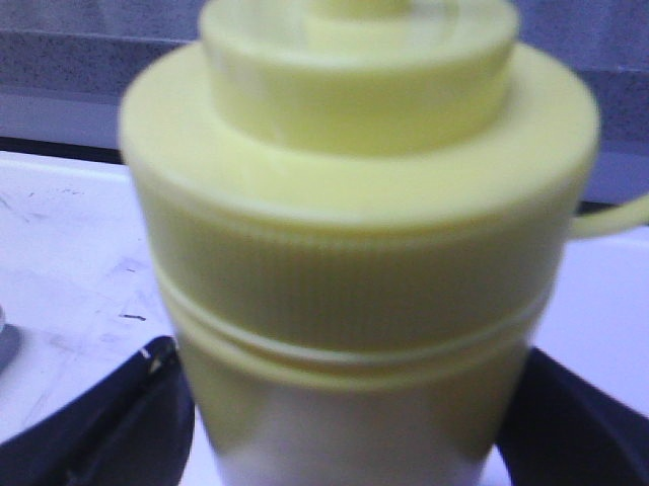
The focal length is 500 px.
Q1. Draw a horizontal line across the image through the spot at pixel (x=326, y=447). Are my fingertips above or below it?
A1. above

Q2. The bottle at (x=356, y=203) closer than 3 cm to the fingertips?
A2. no

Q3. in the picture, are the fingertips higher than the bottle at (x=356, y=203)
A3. no

